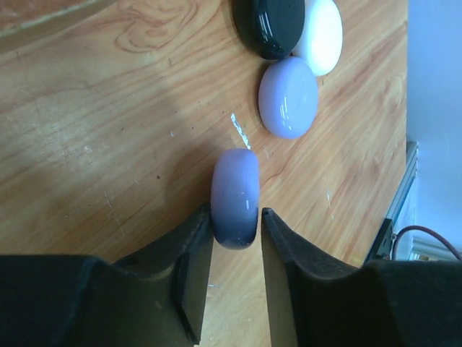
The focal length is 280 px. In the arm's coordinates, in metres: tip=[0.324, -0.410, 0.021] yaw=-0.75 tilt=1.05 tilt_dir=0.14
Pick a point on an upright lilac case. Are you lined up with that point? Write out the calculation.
Upright lilac case: pixel (234, 190)
Spot straight below the gripper: (217, 206)
Offset right in the picture ≈ -0.021 m (as if seen from straight overhead; perspective puts the point's pixel right of the landing spot)
Offset up in the picture ≈ 0.016 m
Picture right, in the arm's axes = (cos(yaw), sin(yaw)) = (cos(-0.75), sin(-0.75)) = (0.732, -0.682)
Picture up, in the arm's axes = (-sin(yaw), cos(yaw)) = (0.682, 0.732)
Move = offset right · picture right + offset up · picture up = -0.021 · (0.732, -0.682) + 0.016 · (0.682, 0.732) = (-0.004, 0.026) m
Target = tip + move = (0.324, -0.410) + (-0.004, 0.026) = (0.320, -0.384) m
Distance to move = √((-0.004)² + 0.026²) = 0.026 m
Lined up (within 0.02 m)? 0.026 ≥ 0.02, so no
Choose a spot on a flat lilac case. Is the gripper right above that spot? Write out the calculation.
Flat lilac case: pixel (288, 97)
Spot straight below the gripper: (217, 206)
Offset right in the picture ≈ 0.034 m
Offset up in the picture ≈ 0.062 m
Picture right, in the arm's axes = (cos(yaw), sin(yaw)) = (cos(-0.75), sin(-0.75)) = (0.732, -0.682)
Picture up, in the arm's axes = (-sin(yaw), cos(yaw)) = (0.682, 0.732)
Move = offset right · picture right + offset up · picture up = 0.034 · (0.732, -0.682) + 0.062 · (0.682, 0.732) = (0.067, 0.022) m
Target = tip + move = (0.324, -0.410) + (0.067, 0.022) = (0.391, -0.388) m
Distance to move = √(0.067² + 0.022²) = 0.071 m
Lined up (within 0.02 m)? 0.071 ≥ 0.02, so no
